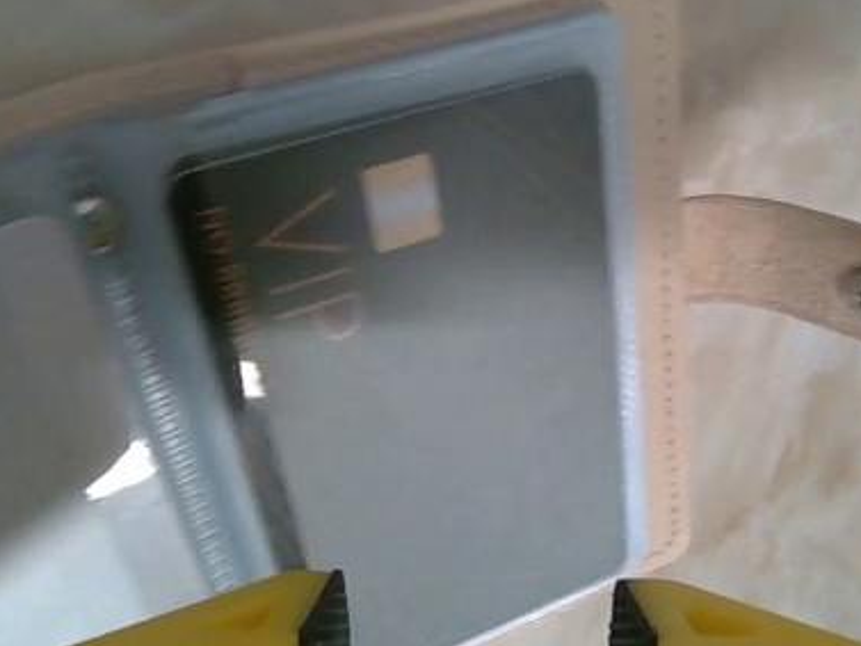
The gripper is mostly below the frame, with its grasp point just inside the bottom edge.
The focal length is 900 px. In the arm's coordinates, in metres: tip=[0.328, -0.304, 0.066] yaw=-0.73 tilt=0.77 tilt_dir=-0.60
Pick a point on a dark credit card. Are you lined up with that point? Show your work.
Dark credit card: at (409, 398)
Where the gripper would land if lowered straight down: (304, 488)
Offset right in the image: about 0.015 m
Offset up in the image: about 0.009 m
Image right, in the arm's axes = (cos(yaw), sin(yaw)) = (cos(-0.73), sin(-0.73)) = (0.745, -0.667)
Image up, in the arm's axes = (-sin(yaw), cos(yaw)) = (0.667, 0.745)
Move = offset right * image right + offset up * image up = 0.015 * (0.745, -0.667) + 0.009 * (0.667, 0.745) = (0.017, -0.003) m
New position = tip + move = (0.328, -0.304) + (0.017, -0.003) = (0.345, -0.307) m
Length of the move = sqrt(0.017^2 + (-0.003)^2) = 0.017 m
Lined up (within 0.02 m)? 0.017 < 0.02, so yes
